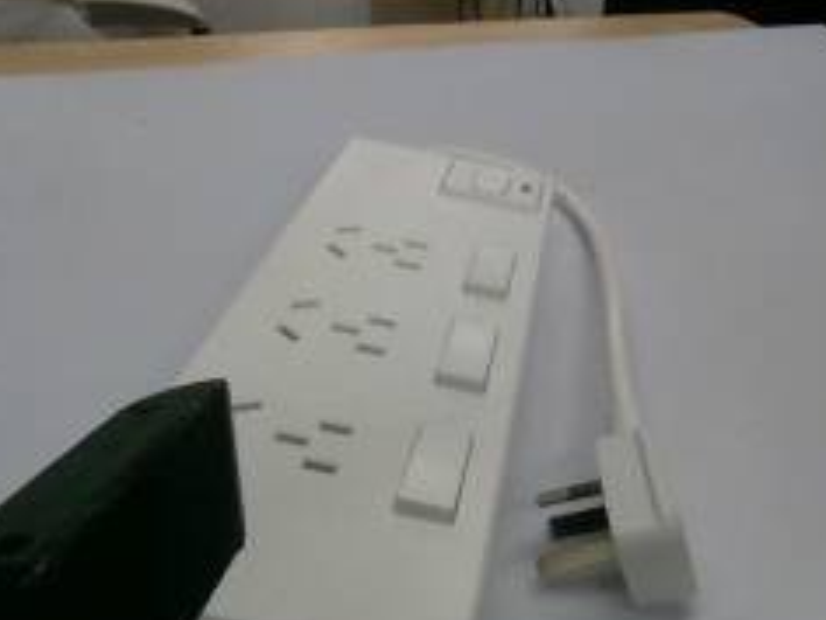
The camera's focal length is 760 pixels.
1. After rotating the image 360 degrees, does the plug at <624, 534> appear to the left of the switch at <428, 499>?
no
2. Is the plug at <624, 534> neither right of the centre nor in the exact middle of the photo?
no
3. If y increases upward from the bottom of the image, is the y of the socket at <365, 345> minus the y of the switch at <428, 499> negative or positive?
positive
